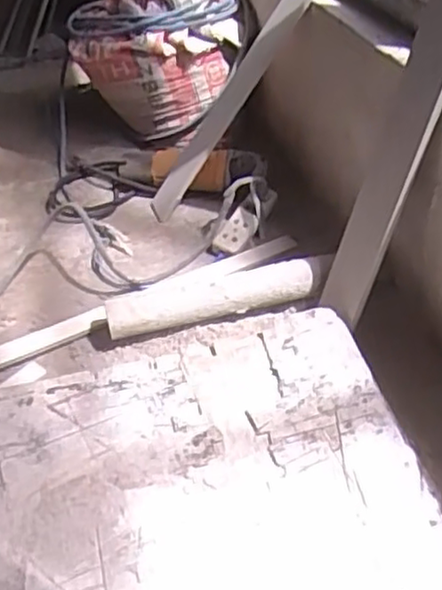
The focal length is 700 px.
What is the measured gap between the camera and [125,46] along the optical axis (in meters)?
1.095

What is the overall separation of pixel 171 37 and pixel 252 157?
0.227 metres

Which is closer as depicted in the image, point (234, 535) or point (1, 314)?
point (234, 535)

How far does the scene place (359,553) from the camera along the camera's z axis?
0.655 m

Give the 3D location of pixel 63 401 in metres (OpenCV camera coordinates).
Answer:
(-0.174, 0.117, 0.777)

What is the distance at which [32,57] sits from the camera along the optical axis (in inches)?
60.25

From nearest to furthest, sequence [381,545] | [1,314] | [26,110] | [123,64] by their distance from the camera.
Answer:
[381,545]
[1,314]
[123,64]
[26,110]

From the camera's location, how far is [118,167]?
45.23 inches

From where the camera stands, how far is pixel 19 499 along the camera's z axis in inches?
27.67

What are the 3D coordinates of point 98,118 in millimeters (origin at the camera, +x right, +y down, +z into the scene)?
(-243, -349, 1371)

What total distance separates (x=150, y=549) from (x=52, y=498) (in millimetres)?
115

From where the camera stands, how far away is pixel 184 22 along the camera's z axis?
1.080 metres

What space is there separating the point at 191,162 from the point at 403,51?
1.316ft

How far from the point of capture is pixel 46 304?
3.190 ft

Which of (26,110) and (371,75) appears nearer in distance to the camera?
(371,75)

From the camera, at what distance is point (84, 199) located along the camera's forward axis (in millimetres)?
1156

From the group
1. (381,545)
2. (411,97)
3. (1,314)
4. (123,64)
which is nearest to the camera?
(381,545)

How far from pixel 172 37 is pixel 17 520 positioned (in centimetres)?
73.9

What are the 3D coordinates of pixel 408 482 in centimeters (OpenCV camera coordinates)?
(18.4, 18.3, 69.4)

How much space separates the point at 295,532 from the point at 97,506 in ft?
0.638

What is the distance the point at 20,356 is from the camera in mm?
870

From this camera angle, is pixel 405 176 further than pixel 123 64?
No

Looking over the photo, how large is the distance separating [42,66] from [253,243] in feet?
2.551
